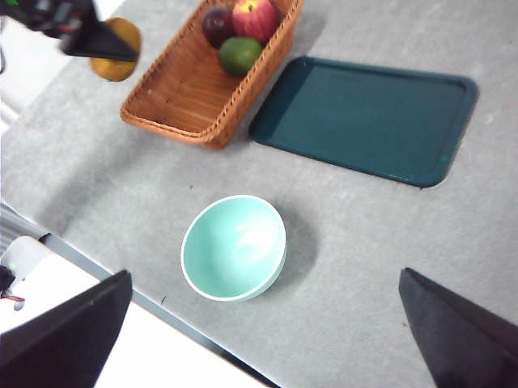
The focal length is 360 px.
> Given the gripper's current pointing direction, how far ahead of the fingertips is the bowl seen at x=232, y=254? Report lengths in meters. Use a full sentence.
To be level with the bowl seen at x=232, y=254, the gripper must still advance 0.276 meters.
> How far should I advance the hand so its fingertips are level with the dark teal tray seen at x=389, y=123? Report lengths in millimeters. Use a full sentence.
Projected onto the approach axis, the distance from the fingertips to the dark teal tray seen at x=389, y=123 comes to 356 millimeters.
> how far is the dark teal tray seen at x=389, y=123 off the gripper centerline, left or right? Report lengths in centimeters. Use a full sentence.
With respect to the gripper tips, the lateral displacement of the dark teal tray seen at x=389, y=123 is 15.6 centimeters to the right.
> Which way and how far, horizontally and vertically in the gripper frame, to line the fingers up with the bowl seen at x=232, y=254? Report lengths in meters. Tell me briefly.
It's 0.040 meters to the left and 0.155 meters down.
